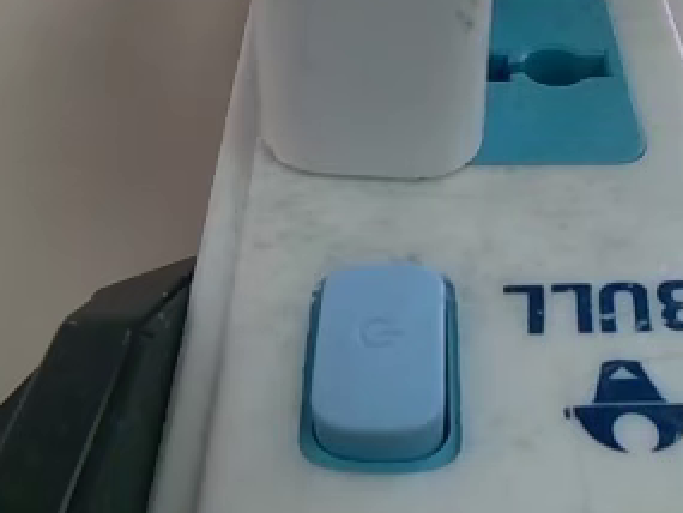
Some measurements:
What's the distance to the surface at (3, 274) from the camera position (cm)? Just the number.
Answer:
13.4
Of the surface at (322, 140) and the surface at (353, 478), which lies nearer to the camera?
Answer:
surface at (353, 478)
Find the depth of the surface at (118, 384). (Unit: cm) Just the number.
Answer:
7.7
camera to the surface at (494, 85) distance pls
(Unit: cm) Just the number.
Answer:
10.9
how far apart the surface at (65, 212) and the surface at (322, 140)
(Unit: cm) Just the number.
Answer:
5.9
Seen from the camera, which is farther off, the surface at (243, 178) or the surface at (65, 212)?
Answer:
surface at (65, 212)
